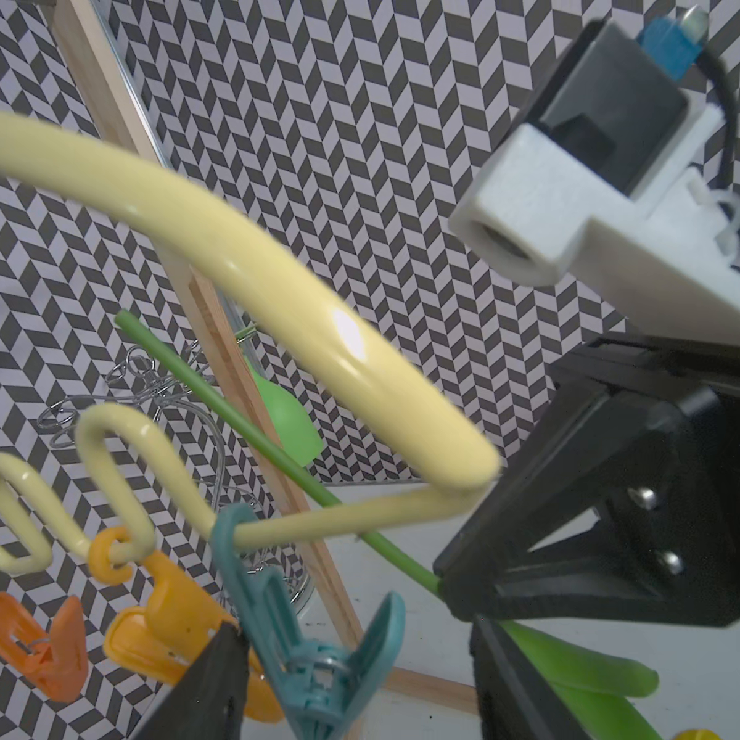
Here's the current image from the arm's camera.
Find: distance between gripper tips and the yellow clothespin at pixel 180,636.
4.3 cm.

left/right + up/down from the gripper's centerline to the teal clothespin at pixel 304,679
Left: 0.7 cm, down: 0.5 cm.

